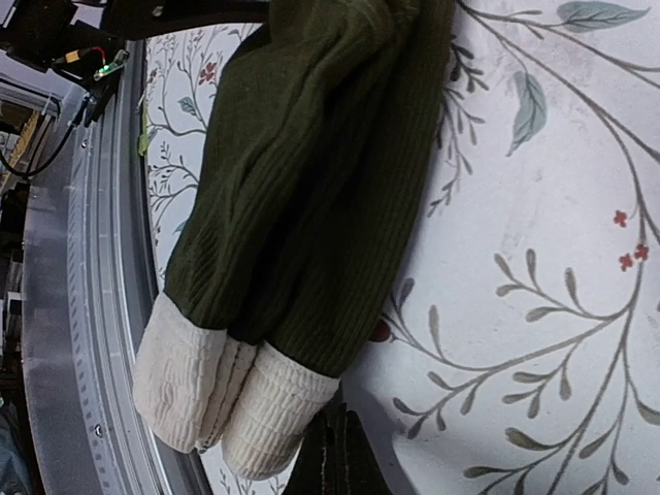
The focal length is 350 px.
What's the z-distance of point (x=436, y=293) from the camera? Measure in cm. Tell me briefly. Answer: Estimated at 8.9 cm.
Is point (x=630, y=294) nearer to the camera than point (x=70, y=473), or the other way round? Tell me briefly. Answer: Point (x=630, y=294), it seems.
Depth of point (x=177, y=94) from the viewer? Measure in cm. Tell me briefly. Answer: Depth: 19.2 cm.
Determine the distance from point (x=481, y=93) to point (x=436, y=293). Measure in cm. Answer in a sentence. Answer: I'd say 5.9 cm.
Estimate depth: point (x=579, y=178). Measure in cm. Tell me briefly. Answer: Roughly 7.2 cm from the viewpoint.
